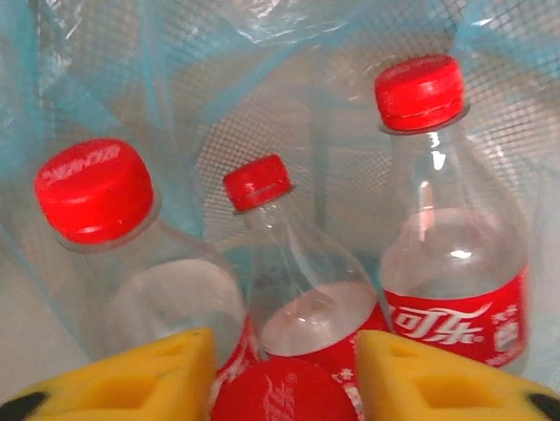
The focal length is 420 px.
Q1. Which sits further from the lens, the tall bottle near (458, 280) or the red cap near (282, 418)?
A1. tall bottle

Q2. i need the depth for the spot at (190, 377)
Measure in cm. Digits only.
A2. 7.3

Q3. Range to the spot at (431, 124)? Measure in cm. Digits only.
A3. 13.9

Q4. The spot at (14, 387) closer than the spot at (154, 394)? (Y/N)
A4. N

